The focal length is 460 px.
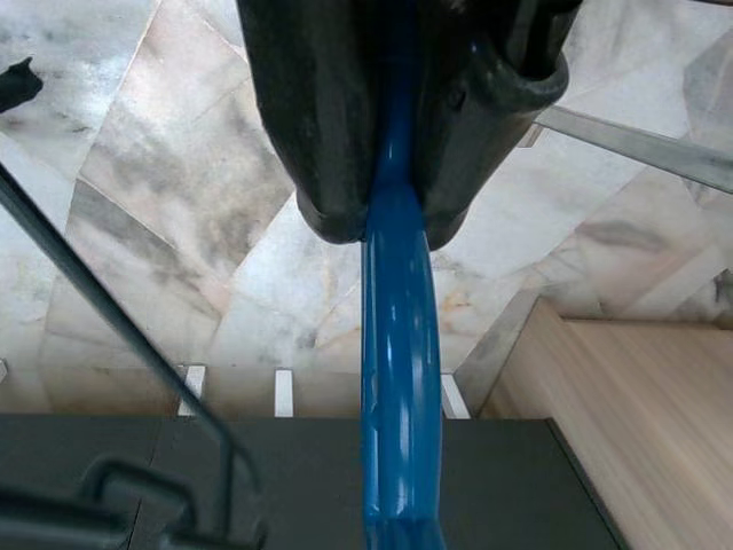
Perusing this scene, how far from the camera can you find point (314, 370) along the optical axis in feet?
3.644

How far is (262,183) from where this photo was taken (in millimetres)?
831

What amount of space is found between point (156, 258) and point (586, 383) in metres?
0.876

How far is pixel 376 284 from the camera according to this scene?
0.070 metres

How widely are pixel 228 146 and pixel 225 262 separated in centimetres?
23.7

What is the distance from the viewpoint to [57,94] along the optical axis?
0.700m

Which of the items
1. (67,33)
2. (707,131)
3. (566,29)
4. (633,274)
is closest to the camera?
(566,29)

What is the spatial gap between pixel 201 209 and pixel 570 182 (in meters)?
0.720

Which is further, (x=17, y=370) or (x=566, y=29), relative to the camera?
(x=17, y=370)

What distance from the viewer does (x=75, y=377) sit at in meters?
1.010

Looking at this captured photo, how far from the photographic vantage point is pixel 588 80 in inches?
31.59

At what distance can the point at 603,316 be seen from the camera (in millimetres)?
1131

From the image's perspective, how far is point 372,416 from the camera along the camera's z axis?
0.070 metres

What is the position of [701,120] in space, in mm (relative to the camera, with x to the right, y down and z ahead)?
(644, -316, 872)

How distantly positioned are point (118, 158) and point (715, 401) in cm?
117.0

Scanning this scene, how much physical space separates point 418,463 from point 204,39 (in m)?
0.782

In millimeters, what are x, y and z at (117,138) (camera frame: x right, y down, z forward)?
(-415, -243, 749)

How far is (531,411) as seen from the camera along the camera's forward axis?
3.368ft

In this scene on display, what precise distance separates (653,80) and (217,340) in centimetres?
100.7

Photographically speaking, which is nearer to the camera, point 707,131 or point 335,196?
point 335,196

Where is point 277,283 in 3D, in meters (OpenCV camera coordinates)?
(-0.188, -0.002, 0.956)

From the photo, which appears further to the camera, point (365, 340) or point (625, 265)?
point (625, 265)

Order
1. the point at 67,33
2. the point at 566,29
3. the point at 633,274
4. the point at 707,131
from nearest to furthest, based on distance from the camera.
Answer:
the point at 566,29 < the point at 67,33 < the point at 707,131 < the point at 633,274
